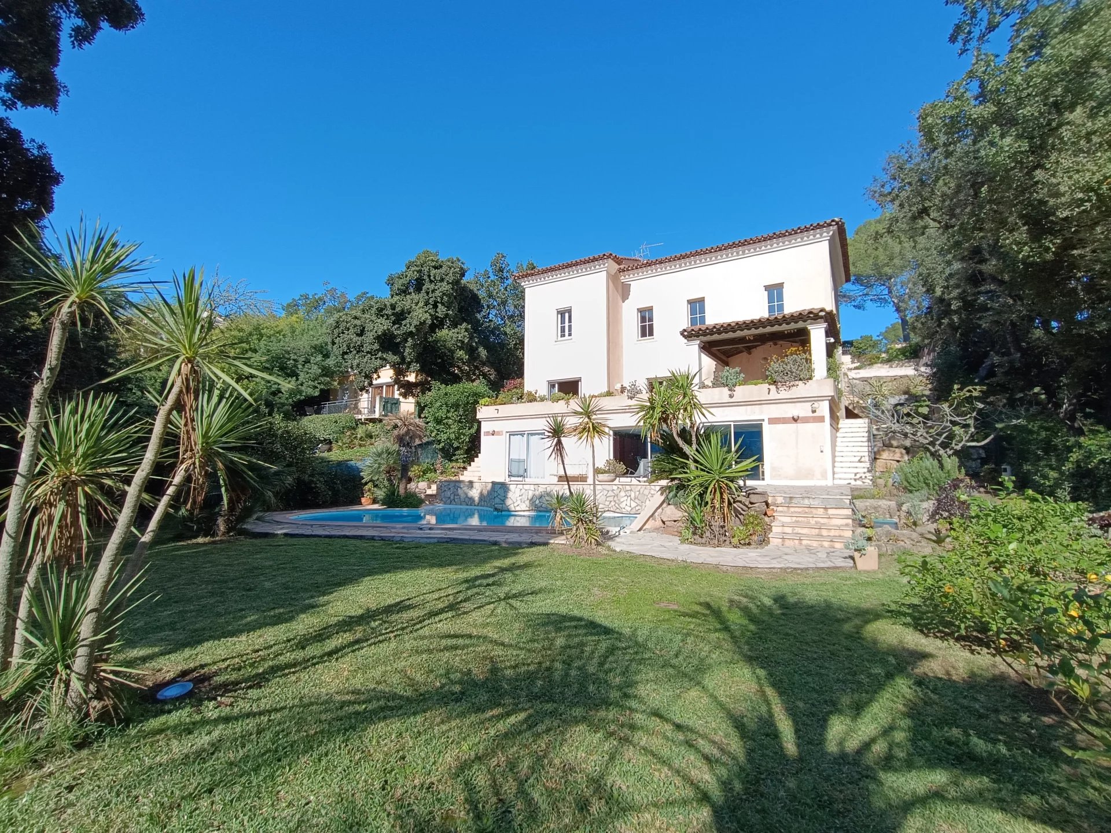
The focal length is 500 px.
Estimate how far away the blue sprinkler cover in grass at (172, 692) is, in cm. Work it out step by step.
Endpoints: (155, 696), (193, 685)
Physical size ≈ 29.2 cm
Size in pixels = √((193 - 155)² + (696 - 685)²) = 40 px
Distance = focal length × physical size / size in pixels = 500 × 29.2 / 40 = 365.0 cm
